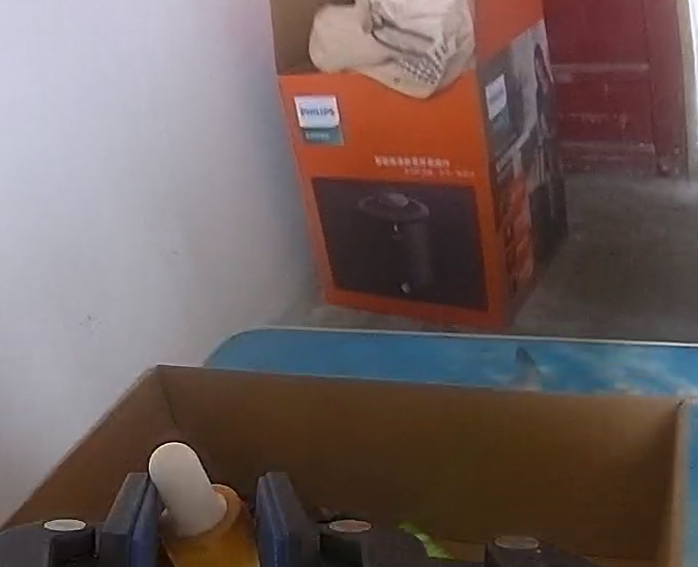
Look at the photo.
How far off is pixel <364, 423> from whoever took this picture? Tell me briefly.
About 0.41 metres.
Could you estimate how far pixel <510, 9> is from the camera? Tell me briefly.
1.35 metres.
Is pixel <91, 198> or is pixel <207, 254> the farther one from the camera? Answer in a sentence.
I'd go with pixel <207, 254>.
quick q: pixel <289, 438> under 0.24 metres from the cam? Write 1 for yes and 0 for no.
0
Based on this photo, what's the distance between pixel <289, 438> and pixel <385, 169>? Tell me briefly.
Roughly 1.03 metres.
